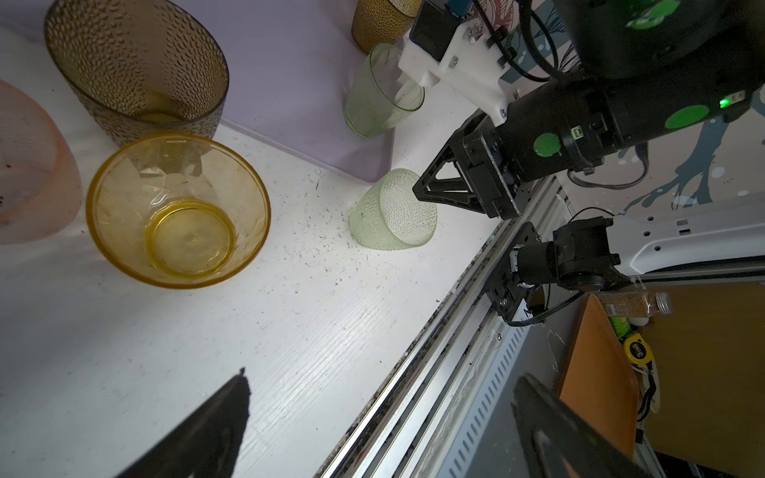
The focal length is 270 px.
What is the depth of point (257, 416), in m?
0.224
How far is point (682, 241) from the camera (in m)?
0.299
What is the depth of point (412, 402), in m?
0.313
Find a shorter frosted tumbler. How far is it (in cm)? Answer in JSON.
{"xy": [391, 220], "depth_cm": 24.4}
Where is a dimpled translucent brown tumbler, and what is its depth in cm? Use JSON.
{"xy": [139, 60], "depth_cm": 18.4}
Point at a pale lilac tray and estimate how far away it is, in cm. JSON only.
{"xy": [293, 53], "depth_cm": 31.0}
